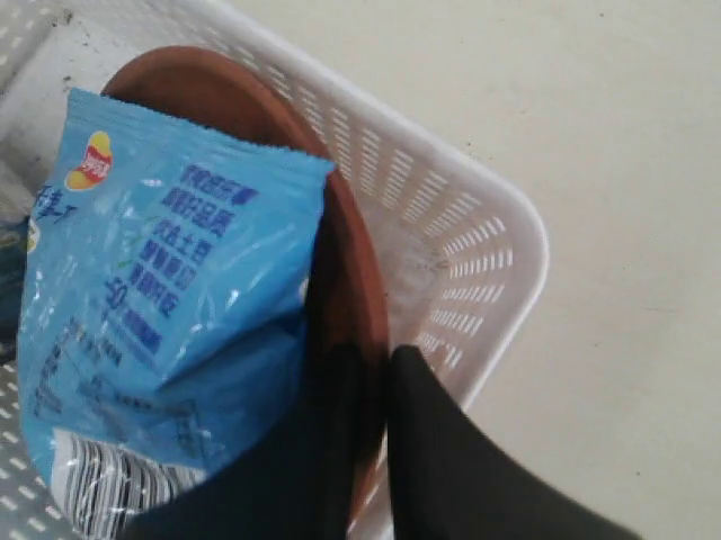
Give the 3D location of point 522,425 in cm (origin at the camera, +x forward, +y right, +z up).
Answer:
(20.6, 6.0, -6.6)

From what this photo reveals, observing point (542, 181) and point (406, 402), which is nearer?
point (406, 402)

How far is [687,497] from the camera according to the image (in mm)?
201

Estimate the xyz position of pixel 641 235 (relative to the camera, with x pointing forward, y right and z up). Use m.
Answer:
(0.211, 0.106, 0.005)

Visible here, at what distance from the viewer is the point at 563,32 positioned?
8.63 inches

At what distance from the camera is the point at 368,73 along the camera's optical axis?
221mm

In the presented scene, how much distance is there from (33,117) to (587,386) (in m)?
0.243

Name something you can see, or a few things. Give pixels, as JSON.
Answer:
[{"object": "small brown plate", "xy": [227, 91]}]

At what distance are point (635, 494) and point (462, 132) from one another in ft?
0.485

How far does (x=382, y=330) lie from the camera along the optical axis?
116 mm

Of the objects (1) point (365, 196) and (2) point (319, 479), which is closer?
(2) point (319, 479)

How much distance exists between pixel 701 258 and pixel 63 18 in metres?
0.270

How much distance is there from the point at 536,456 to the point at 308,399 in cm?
14.3

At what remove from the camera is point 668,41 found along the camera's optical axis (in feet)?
0.710

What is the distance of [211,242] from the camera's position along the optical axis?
0.330 feet

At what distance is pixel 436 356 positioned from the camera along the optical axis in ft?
0.697

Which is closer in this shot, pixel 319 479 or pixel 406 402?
pixel 319 479

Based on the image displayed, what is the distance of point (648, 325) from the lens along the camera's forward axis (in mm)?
208
